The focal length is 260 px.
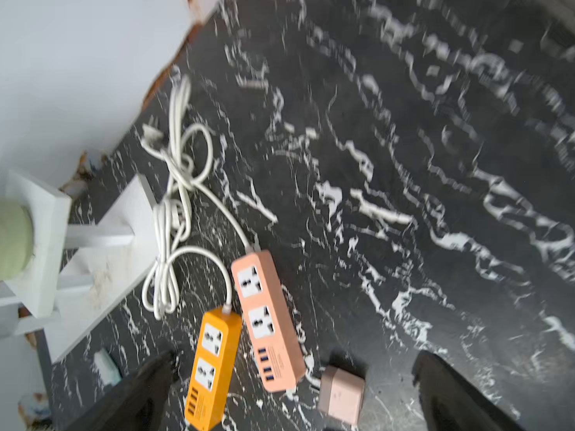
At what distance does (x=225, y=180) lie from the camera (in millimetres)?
405

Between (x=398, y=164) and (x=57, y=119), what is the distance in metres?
0.576

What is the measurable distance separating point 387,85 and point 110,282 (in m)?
0.565

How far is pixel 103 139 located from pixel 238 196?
368 millimetres

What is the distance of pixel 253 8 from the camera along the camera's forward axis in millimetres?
390

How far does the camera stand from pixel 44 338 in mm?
667

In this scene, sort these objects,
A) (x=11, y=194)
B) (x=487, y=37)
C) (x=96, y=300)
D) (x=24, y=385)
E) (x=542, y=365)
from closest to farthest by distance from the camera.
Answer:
(x=542, y=365) → (x=487, y=37) → (x=11, y=194) → (x=96, y=300) → (x=24, y=385)

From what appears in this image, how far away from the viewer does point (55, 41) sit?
0.390 metres

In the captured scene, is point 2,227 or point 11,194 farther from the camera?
point 11,194

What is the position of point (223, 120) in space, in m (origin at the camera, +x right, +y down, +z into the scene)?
(-0.099, -0.137, 0.411)

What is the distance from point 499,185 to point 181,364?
0.497m

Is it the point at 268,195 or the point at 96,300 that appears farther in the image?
the point at 96,300

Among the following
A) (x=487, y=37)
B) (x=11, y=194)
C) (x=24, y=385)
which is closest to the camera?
(x=487, y=37)

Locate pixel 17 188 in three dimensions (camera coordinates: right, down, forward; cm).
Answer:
(-36.4, -3.4, 36.1)

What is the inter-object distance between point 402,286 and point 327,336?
0.358ft

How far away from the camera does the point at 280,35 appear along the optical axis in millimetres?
367

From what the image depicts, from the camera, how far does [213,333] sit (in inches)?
14.40

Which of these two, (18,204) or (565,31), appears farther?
(18,204)

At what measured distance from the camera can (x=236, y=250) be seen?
0.390 m

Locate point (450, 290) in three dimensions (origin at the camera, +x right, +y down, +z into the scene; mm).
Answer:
(165, 71, 260)

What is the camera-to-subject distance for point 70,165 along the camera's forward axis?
0.561 m

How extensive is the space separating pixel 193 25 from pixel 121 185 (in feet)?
1.021

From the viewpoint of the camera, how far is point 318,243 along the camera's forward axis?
1.082 ft
